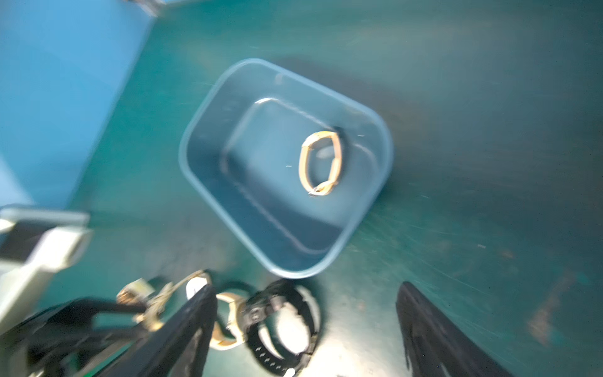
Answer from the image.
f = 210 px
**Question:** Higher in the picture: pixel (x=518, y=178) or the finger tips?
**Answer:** Pixel (x=518, y=178) is higher in the picture.

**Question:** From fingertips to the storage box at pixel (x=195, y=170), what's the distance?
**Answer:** Around 22.4cm to the storage box at pixel (x=195, y=170).

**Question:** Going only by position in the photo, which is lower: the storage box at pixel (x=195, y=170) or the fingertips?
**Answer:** The fingertips are lower in the photo.

